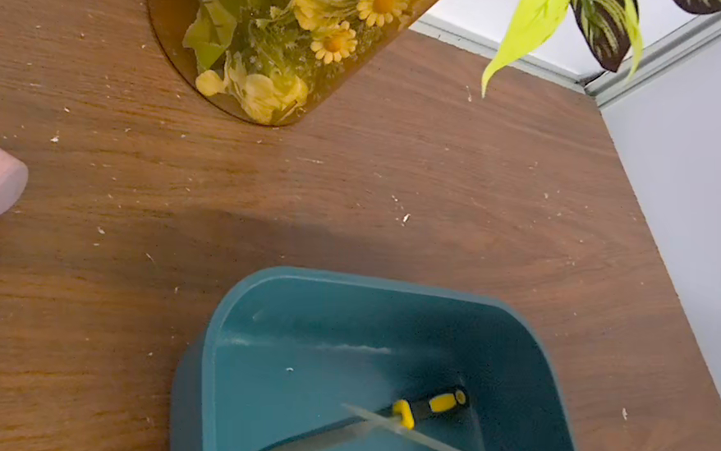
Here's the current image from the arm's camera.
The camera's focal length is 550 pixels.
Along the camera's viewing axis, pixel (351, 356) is 34.7cm out.
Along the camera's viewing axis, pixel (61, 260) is 25.4cm out.
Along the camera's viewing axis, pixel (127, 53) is 32.5cm out.
